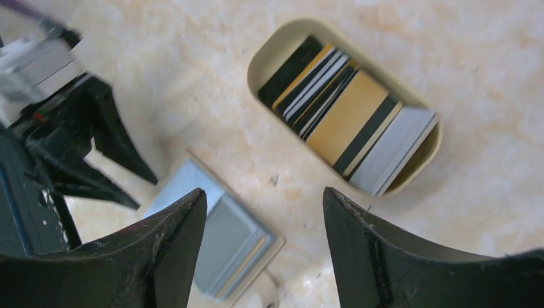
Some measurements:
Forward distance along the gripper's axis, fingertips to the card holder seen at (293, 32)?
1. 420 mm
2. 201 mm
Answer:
2.
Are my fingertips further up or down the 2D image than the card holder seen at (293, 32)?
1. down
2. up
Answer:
1.
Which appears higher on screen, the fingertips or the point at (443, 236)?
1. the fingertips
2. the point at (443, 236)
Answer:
1.
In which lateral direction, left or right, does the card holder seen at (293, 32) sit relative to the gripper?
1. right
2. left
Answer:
1.
